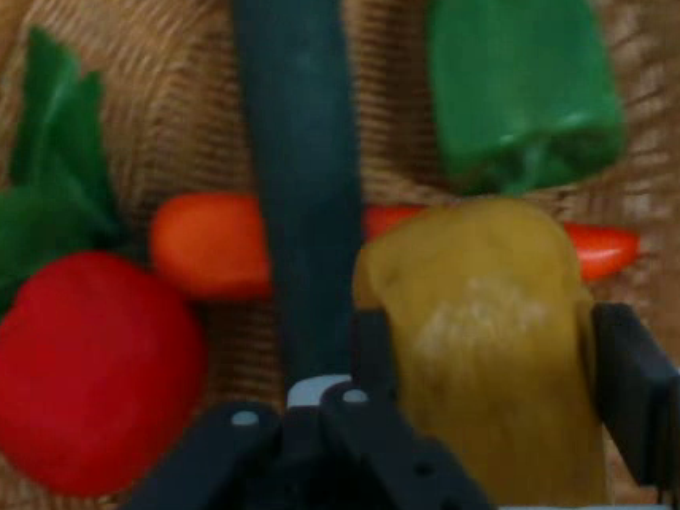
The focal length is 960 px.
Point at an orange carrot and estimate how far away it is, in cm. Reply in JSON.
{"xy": [207, 245], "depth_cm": 33.9}
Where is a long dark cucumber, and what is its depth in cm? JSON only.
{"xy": [293, 137], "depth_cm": 30.4}
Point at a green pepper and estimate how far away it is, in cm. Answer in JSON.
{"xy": [521, 65], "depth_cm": 31.2}
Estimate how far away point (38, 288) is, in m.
0.317
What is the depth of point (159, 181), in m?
0.383
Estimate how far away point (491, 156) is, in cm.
31.4
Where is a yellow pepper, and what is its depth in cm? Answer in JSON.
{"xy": [491, 343], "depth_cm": 18.7}
